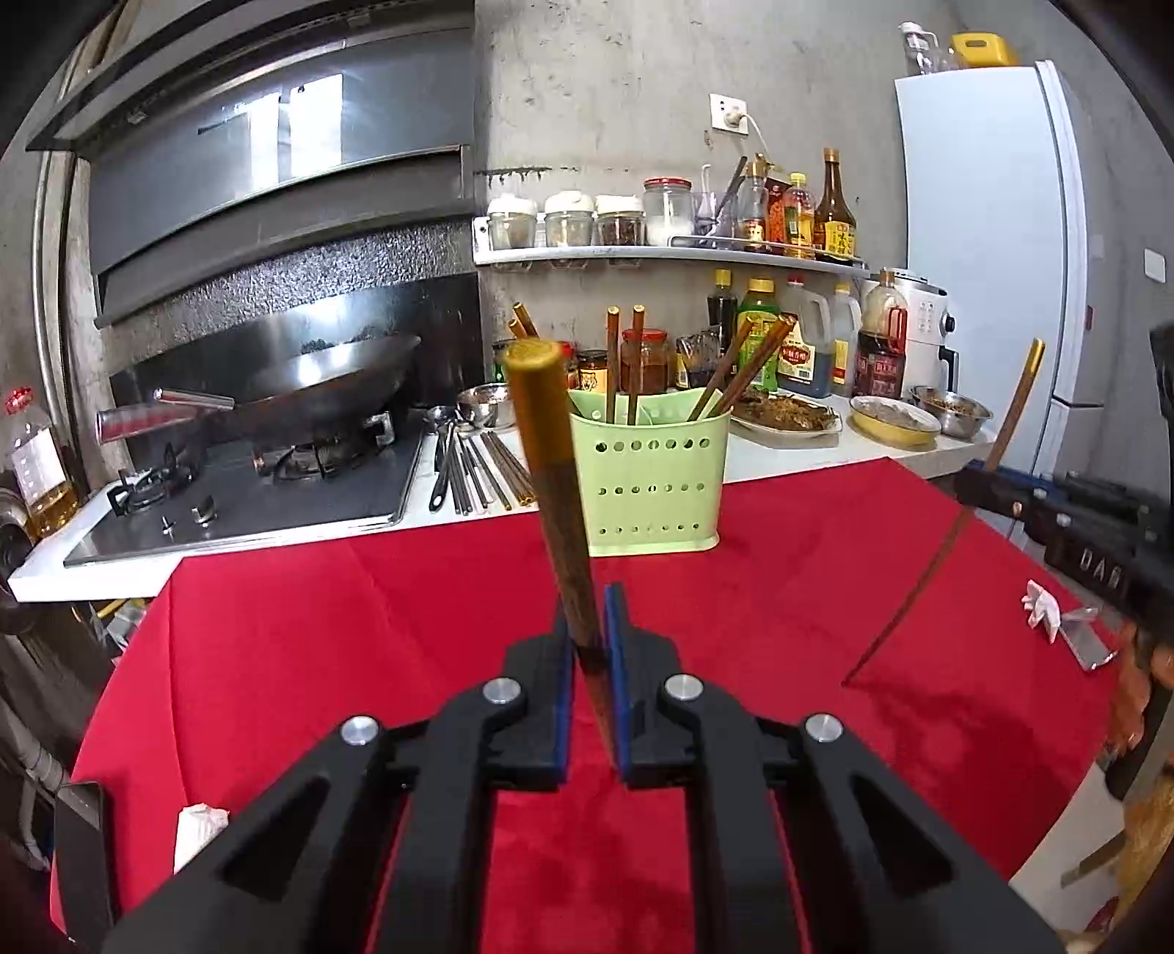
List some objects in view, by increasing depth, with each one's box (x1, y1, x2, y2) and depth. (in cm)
- green plastic basket: [570, 389, 730, 556]; 38.9 cm
- black gas stove: [64, 411, 424, 566]; 52.7 cm
- glass jar: [488, 194, 537, 251]; 62.7 cm
- glass jar: [544, 190, 594, 247]; 64.0 cm
- stainless steel bowl: [912, 386, 993, 440]; 65.0 cm
- glass jar: [596, 195, 645, 246]; 66.2 cm
- yellow bowl: [850, 397, 941, 448]; 66.2 cm
- glass jar: [643, 177, 695, 246]; 66.4 cm
- stainless steel bowl: [457, 384, 516, 430]; 70.7 cm
- glass jar: [619, 328, 675, 395]; 81.1 cm
- glass jar: [579, 349, 608, 394]; 82.3 cm
- plastic oil bottle: [776, 274, 836, 398]; 84.8 cm

